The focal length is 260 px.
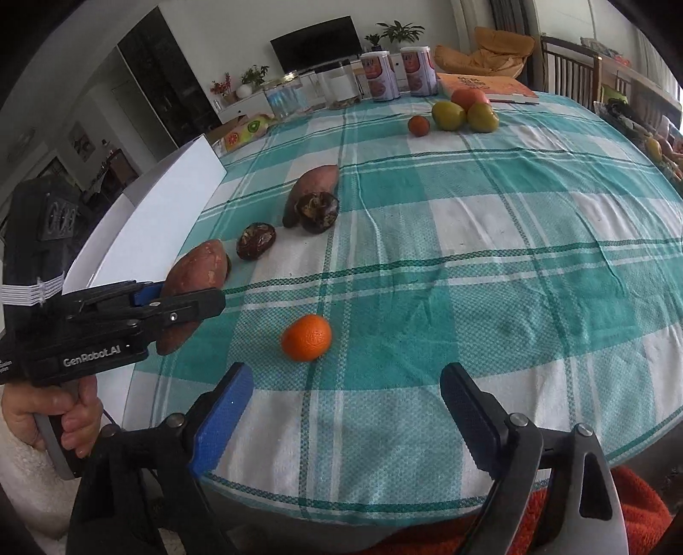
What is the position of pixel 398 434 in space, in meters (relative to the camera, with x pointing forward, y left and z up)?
(0.136, -0.031, -0.082)

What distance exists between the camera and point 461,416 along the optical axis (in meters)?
0.084

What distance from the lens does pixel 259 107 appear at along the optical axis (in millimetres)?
2263

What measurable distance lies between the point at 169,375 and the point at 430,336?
0.240m

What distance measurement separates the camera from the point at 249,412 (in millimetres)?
168

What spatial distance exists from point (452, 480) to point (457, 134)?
15.55 inches

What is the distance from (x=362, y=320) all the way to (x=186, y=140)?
370.3cm

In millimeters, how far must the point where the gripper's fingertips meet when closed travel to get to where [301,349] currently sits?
43

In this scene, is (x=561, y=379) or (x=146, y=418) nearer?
(x=561, y=379)

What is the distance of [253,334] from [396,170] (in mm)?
235

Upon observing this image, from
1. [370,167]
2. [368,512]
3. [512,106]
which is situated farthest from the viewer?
[512,106]

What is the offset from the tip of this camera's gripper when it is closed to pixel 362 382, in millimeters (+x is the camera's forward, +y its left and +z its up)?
(31, -10, -20)

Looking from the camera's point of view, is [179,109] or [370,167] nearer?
[370,167]

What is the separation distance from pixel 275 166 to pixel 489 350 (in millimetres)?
394

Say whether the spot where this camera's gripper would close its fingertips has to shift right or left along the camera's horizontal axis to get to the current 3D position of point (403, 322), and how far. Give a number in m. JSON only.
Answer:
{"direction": "right", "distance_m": 0.038}

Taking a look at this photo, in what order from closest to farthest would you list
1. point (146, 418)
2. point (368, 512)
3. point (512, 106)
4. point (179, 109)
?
point (368, 512), point (146, 418), point (512, 106), point (179, 109)

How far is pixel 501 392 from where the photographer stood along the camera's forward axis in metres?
0.131

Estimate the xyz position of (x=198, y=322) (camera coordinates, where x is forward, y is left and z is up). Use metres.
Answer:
(0.160, 0.101, -0.020)

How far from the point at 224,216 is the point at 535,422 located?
0.410 meters

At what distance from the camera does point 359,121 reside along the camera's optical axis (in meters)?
0.404

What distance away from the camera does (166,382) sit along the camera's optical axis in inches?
8.10

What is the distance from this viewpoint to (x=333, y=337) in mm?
184

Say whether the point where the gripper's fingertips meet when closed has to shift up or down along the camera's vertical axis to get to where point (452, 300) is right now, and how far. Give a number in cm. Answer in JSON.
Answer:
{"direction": "up", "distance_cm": 3.2}

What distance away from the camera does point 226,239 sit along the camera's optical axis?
0.300 metres

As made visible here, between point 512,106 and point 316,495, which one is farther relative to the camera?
point 512,106

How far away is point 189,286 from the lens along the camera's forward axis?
0.480ft

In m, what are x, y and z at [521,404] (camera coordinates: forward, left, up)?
(0.122, -0.105, -0.066)
